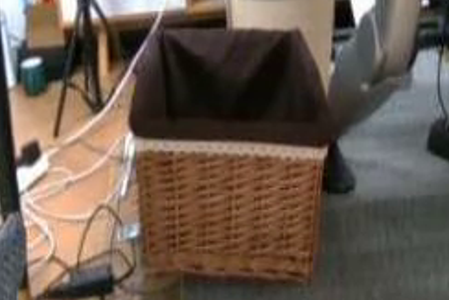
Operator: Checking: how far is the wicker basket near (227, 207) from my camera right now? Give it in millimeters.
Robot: 966
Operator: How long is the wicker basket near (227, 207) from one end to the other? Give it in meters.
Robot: 0.291
